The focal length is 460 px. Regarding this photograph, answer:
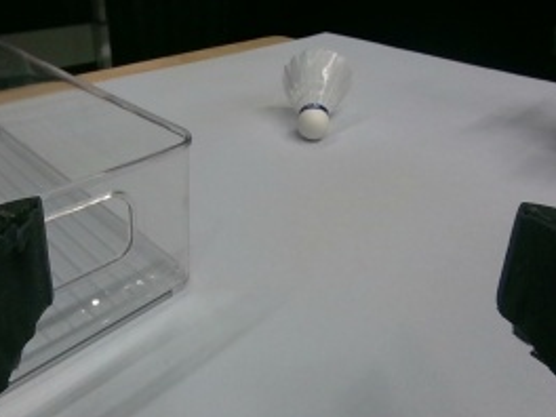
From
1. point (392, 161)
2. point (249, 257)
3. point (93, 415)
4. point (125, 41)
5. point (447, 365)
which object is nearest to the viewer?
point (93, 415)

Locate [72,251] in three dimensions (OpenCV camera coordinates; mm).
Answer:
(-106, 22, 227)

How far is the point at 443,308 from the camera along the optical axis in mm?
230

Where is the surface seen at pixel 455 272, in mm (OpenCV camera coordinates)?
(94, 34, 255)

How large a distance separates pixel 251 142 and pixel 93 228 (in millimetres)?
160

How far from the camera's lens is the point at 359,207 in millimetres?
299

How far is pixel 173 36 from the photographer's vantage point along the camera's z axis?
6.141 ft

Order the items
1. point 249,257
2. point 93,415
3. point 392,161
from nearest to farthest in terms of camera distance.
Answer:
point 93,415
point 249,257
point 392,161

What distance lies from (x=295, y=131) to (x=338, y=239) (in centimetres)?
14.8

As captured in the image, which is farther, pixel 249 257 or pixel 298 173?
pixel 298 173

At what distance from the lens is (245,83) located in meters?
0.489

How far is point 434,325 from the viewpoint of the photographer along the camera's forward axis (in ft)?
0.722

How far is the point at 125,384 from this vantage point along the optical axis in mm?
172

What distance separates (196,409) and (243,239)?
10.7cm

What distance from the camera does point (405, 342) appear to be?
0.685 ft

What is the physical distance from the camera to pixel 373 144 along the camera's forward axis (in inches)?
15.15

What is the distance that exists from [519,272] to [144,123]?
16.0 centimetres

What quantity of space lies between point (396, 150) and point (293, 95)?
9.8 centimetres

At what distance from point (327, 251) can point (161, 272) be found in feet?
0.320

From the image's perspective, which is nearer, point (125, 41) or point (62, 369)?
point (62, 369)

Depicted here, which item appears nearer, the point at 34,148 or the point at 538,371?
the point at 538,371

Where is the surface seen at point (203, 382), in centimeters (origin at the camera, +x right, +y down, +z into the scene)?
(-2.9, 6.8, 17.8)

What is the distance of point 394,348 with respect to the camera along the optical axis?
20.5 cm
